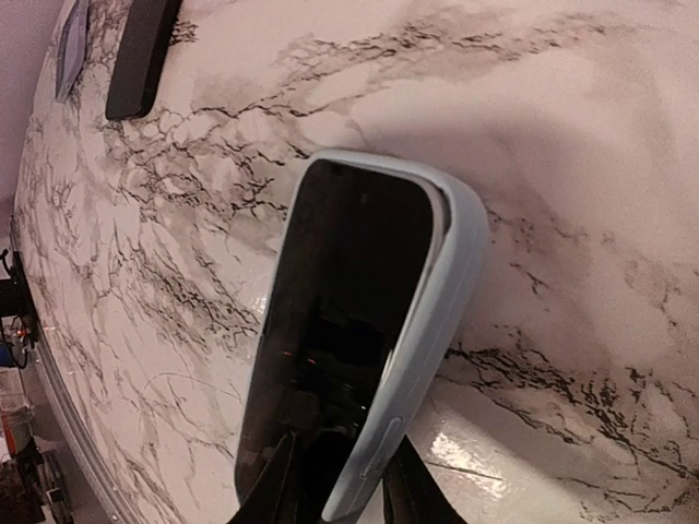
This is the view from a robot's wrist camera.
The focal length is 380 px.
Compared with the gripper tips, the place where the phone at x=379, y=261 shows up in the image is higher.
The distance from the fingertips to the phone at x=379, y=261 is 5 centimeters.
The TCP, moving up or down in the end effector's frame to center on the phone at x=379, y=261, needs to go 4 centimeters up.
